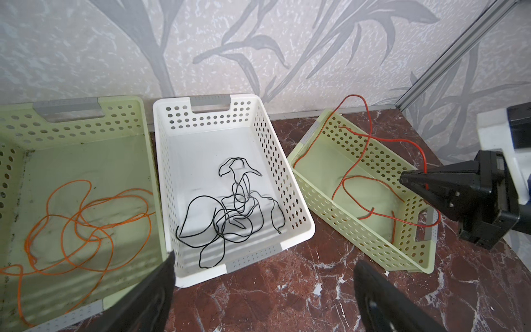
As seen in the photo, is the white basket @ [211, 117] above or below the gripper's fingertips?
Above
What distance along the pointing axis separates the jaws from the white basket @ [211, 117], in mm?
348 millimeters
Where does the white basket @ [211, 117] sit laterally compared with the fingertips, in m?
Left: 0.112 meters
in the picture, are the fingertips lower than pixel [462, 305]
No
